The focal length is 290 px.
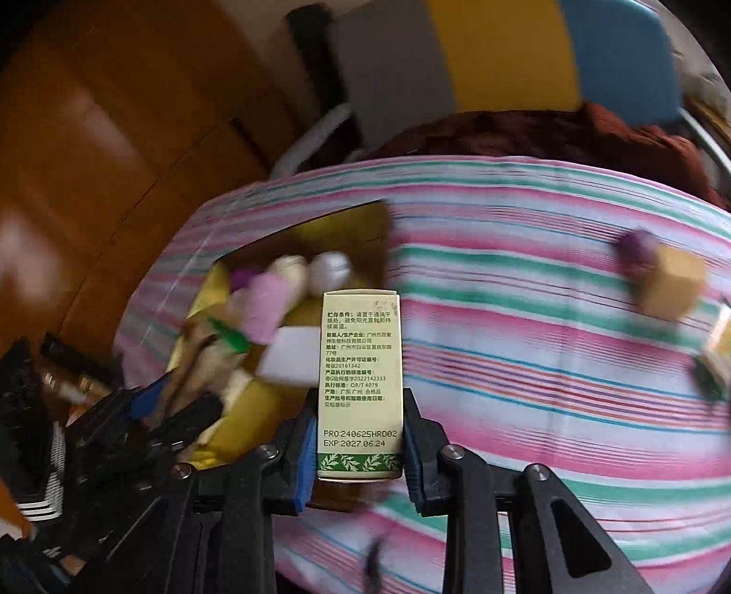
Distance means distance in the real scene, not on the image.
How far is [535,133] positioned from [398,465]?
2.413 feet

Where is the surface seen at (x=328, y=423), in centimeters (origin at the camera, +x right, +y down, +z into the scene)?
(-1.3, 4.4, 9.4)

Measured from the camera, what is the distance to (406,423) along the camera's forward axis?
0.093 m

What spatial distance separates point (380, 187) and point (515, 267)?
9.20 inches

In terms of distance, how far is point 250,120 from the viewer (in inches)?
41.22

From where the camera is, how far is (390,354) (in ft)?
0.342

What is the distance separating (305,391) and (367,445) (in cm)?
17.2

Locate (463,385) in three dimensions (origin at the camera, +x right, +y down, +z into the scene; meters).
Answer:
(0.073, 0.064, 0.199)

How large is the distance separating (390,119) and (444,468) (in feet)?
3.335

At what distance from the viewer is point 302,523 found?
0.174 metres

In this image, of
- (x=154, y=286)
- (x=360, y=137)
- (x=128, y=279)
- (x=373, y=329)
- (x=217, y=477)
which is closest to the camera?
(x=217, y=477)

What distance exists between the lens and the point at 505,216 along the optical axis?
27.8cm

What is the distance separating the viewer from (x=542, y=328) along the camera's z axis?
199 mm

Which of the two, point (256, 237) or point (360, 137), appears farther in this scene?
point (360, 137)

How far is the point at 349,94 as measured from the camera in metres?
0.830

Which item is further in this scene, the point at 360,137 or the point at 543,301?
the point at 360,137

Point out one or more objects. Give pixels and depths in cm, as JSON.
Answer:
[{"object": "small green carton", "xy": [361, 381], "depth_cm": 10.0}]

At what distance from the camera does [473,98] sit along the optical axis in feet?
2.173
